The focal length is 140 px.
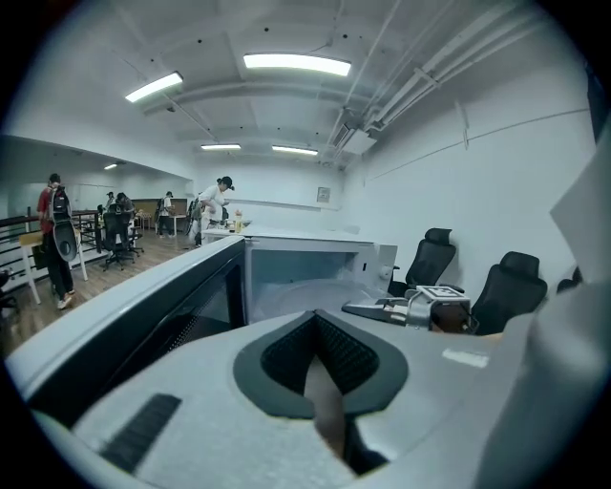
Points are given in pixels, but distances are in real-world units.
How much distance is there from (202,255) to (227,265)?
0.198ft

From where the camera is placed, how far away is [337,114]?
2.561 metres

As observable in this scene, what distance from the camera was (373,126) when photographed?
82.13 inches

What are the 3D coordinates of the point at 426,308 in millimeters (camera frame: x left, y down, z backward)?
(-139, 79, -134)

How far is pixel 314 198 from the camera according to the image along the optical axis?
4987 mm

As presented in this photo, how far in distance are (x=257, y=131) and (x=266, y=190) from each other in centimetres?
189.4

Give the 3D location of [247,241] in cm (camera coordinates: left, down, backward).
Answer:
(13.3, -0.2, -29.8)

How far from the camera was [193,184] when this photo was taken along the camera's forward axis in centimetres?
419.4

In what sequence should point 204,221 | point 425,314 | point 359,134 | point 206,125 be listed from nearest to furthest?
point 425,314
point 204,221
point 359,134
point 206,125

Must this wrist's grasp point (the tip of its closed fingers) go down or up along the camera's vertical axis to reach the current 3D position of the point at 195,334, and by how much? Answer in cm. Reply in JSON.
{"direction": "down", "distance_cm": 5.3}

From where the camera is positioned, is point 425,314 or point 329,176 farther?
point 329,176

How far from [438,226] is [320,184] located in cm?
412.1

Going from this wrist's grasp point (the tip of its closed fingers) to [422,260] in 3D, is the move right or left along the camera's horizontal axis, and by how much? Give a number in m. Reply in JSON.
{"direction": "right", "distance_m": 1.305}

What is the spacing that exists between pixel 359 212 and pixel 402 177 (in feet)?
5.330

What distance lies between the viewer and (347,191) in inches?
184.20

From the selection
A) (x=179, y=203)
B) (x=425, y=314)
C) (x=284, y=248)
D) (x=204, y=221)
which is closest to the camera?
(x=425, y=314)

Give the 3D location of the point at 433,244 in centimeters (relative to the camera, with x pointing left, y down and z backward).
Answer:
(-139.5, 2.4, -131.8)

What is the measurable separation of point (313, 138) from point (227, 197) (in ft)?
11.129

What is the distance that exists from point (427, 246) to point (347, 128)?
2678mm

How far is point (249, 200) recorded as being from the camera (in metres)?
4.619

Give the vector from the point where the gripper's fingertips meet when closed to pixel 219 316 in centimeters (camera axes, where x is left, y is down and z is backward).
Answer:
(15.5, 6.9, -8.8)

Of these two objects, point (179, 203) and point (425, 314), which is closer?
point (425, 314)

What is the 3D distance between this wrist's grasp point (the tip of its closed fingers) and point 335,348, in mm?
34

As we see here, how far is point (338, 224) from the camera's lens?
5219 millimetres

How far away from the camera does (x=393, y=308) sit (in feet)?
0.586

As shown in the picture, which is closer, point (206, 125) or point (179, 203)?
point (206, 125)

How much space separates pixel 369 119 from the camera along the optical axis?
6.737 ft
